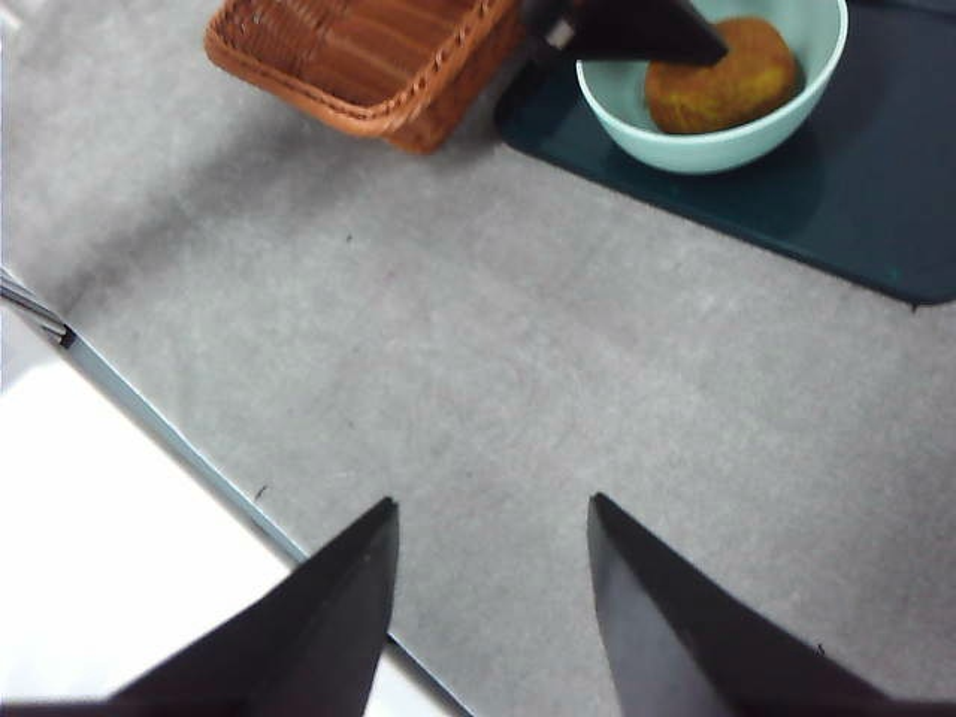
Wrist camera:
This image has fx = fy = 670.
move to the bowl at x=717, y=147 in tool frame ... right 10 centimetres, up 5 centimetres and forward 21 centimetres
the basket at x=366, y=61 lateral side vs the fingertips ... left
range to the golden oval fruit at x=725, y=78 ... 32 centimetres
TCP correction for the golden oval fruit at x=725, y=78 ... right 11 centimetres and up 8 centimetres
Vertical end effector aim correction toward the basket at x=366, y=61 (wrist cam) ... up
the plate at x=852, y=196 along-axis offset from the jaw tips ... 22 centimetres
fingertip-to-plate at x=852, y=196 lateral offset ... right 17 centimetres
